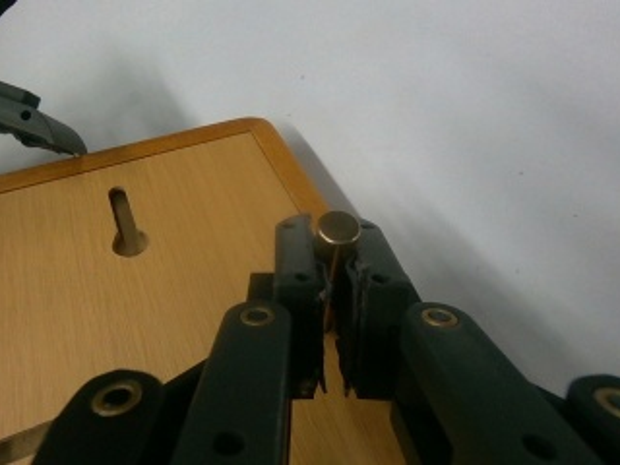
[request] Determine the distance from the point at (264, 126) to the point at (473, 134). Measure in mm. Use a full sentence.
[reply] The real-world distance between the point at (264, 126) and the point at (473, 134) is approximately 72 millimetres.
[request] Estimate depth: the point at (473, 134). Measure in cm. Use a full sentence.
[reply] Looking through the camera, the point at (473, 134) is about 14.0 centimetres away.
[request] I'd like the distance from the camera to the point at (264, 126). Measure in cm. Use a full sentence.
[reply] From the viewpoint of this photo, the point at (264, 126) is 15.7 centimetres away.
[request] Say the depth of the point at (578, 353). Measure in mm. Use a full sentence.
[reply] In this image, the depth of the point at (578, 353) is roughly 108 millimetres.
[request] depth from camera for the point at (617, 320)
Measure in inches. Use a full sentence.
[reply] Along the camera's viewing axis, the point at (617, 320) is 4.2 inches out.
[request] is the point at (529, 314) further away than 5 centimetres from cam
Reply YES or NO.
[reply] YES
